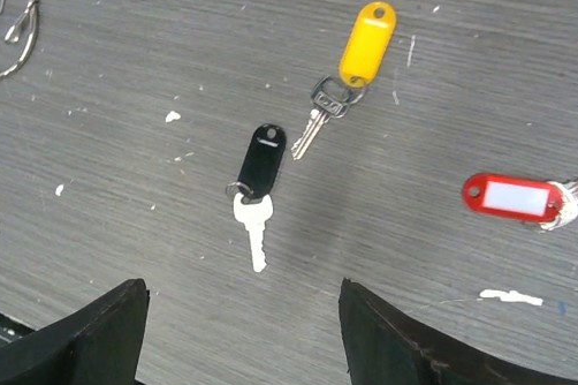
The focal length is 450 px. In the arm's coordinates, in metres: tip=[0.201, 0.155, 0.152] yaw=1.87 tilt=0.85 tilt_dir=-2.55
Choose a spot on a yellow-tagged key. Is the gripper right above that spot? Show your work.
Yellow-tagged key: at (375, 22)
Going straight down, the gripper lands at: (315, 249)
Offset right in the image ≈ 0.035 m
Offset up in the image ≈ 0.131 m
Image right, in the arm's axes = (cos(yaw), sin(yaw)) = (cos(1.87), sin(1.87)) = (-0.295, 0.956)
Image up, in the arm's axes = (-sin(yaw), cos(yaw)) = (-0.956, -0.295)
Move = offset right × image right + offset up × image up = 0.035 × (-0.295, 0.956) + 0.131 × (-0.956, -0.295) = (-0.136, -0.005) m
Target = tip + move = (0.201, 0.155) + (-0.136, -0.005) = (0.065, 0.150) m
Length of the move = √((-0.136)² + (-0.005)²) = 0.136 m
Lined up (within 0.02 m)? 0.136 ≥ 0.02, so no
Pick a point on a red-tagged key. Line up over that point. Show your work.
Red-tagged key: at (529, 201)
Going straight down, the gripper lands at: (315, 249)
Offset right in the image ≈ 0.117 m
Offset up in the image ≈ 0.030 m
Image right, in the arm's axes = (cos(yaw), sin(yaw)) = (cos(1.87), sin(1.87)) = (-0.295, 0.956)
Image up, in the arm's axes = (-sin(yaw), cos(yaw)) = (-0.956, -0.295)
Move = offset right × image right + offset up × image up = 0.117 × (-0.295, 0.956) + 0.030 × (-0.956, -0.295) = (-0.063, 0.103) m
Target = tip + move = (0.201, 0.155) + (-0.063, 0.103) = (0.138, 0.258) m
Length of the move = √((-0.063)² + 0.103²) = 0.121 m
Lined up before the move (within 0.02 m)? 0.121 ≥ 0.02, so no
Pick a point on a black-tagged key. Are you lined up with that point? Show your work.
Black-tagged key: at (258, 173)
Going straight down, the gripper lands at: (315, 249)
Offset right in the image ≈ -0.035 m
Offset up in the image ≈ 0.047 m
Image right, in the arm's axes = (cos(yaw), sin(yaw)) = (cos(1.87), sin(1.87)) = (-0.295, 0.956)
Image up, in the arm's axes = (-sin(yaw), cos(yaw)) = (-0.956, -0.295)
Move = offset right × image right + offset up × image up = -0.035 × (-0.295, 0.956) + 0.047 × (-0.956, -0.295) = (-0.035, -0.047) m
Target = tip + move = (0.201, 0.155) + (-0.035, -0.047) = (0.166, 0.108) m
Length of the move = √((-0.035)² + (-0.047)²) = 0.059 m
Lined up (within 0.02 m)? 0.059 ≥ 0.02, so no
